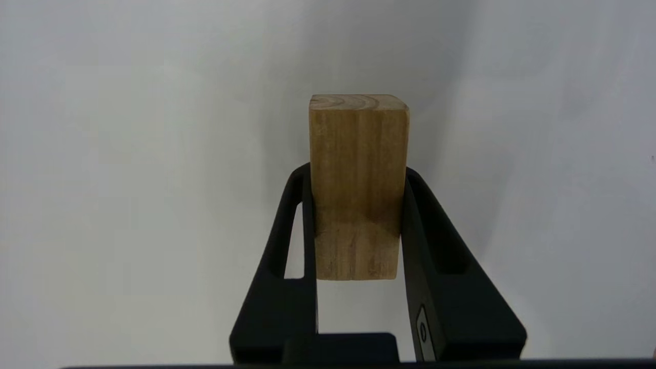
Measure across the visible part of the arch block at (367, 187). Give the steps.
Physical span ≈ 2.8 cm
Edges: (311, 187), (404, 187)
Apparent span = 404 − 311 = 93 px
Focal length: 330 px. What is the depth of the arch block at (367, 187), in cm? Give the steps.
Distance from the camera = focal length × physical span / apparent span = 330 × 2.8 / 93 = 9.9 cm
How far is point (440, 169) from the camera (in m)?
0.142
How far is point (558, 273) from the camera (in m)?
0.169
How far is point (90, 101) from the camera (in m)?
0.127
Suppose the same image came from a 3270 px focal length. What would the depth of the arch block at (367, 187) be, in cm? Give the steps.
Distance from the camera = focal length × physical span / apparent span = 3270 × 2.8 / 93 = 98.5 cm
